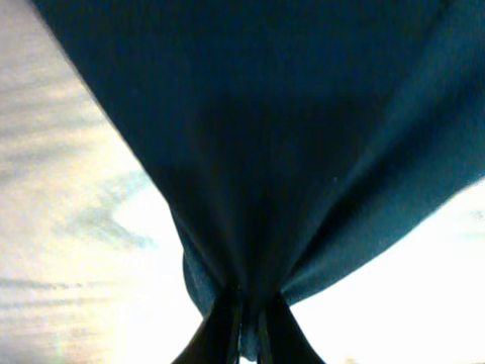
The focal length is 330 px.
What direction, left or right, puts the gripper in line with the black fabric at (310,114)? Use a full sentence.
Measured against the claw, the black fabric at (310,114) lies right.

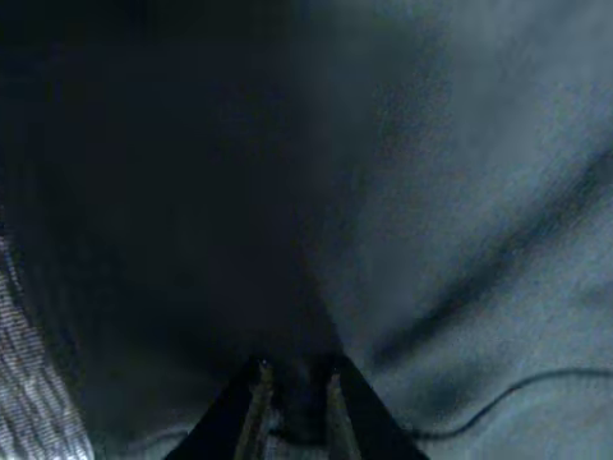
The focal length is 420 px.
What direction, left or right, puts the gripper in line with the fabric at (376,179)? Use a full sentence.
Measured against the claw, the fabric at (376,179) lies right.

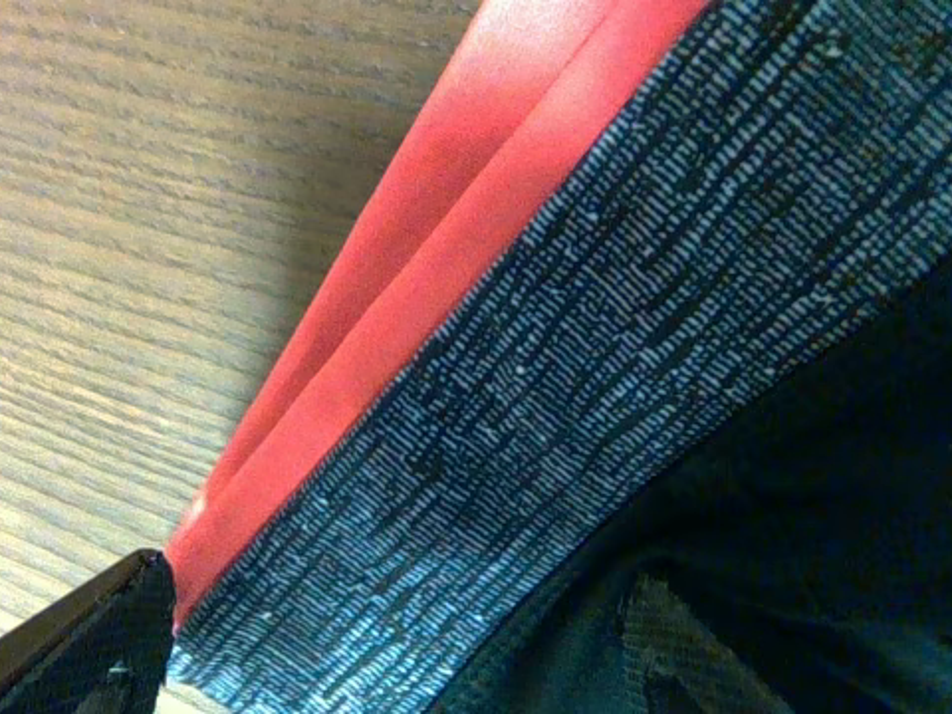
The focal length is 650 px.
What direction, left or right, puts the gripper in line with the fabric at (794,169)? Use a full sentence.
Measured against the claw, the fabric at (794,169) lies right.

